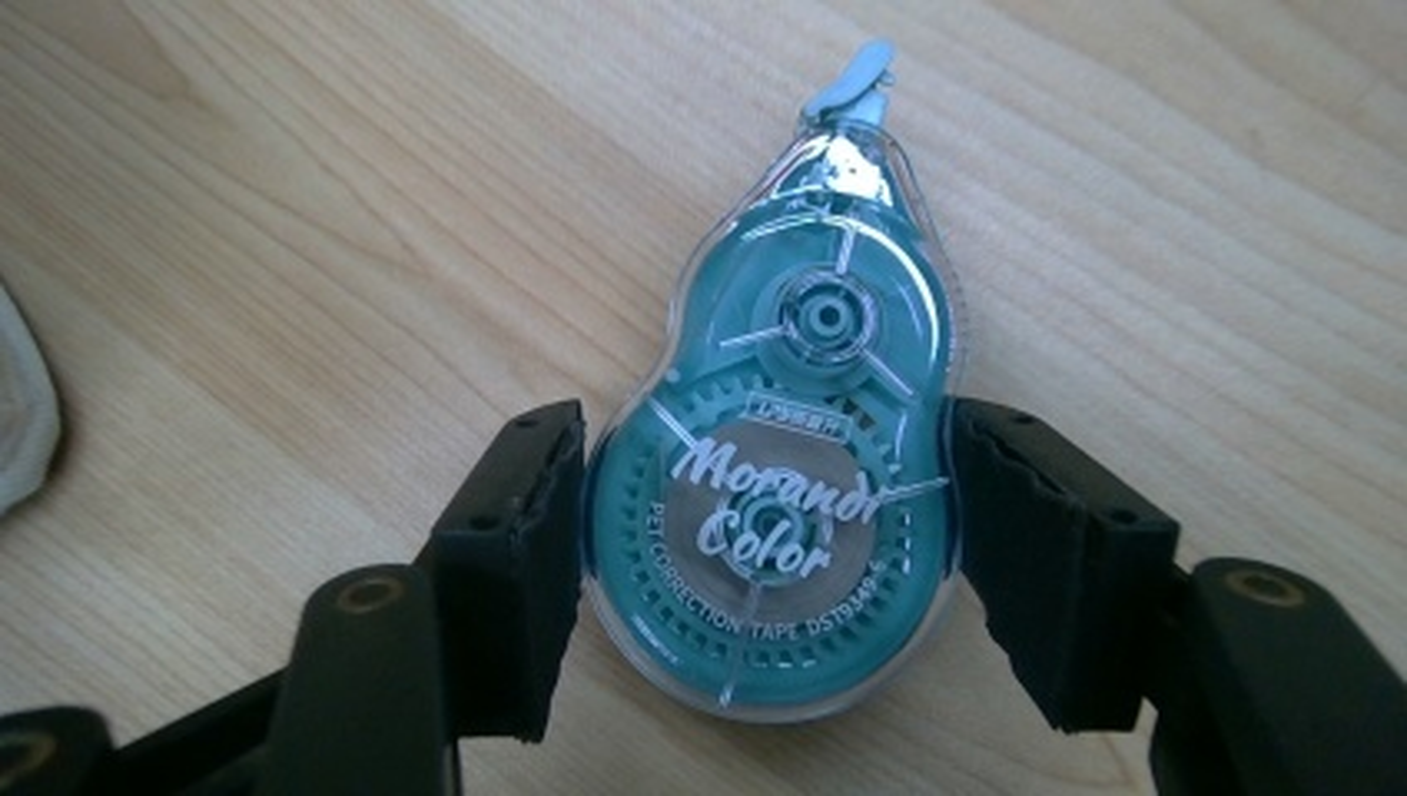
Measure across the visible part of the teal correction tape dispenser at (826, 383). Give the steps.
Real size ≈ 3.7 cm
Opposite edges: (645, 383), (954, 383)
Size in pixels = 954 − 645 = 309 px
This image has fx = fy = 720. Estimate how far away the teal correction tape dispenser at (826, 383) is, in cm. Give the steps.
Distance = focal length × real size ÷ size in pixels = 720 × 3.7 ÷ 309 = 8.6 cm
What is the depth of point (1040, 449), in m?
0.078
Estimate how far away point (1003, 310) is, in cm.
12.1
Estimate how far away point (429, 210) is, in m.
0.123
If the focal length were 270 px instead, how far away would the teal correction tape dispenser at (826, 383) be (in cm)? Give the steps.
Distance = focal length × real size ÷ size in pixels = 270 × 3.7 ÷ 309 = 3.2 cm
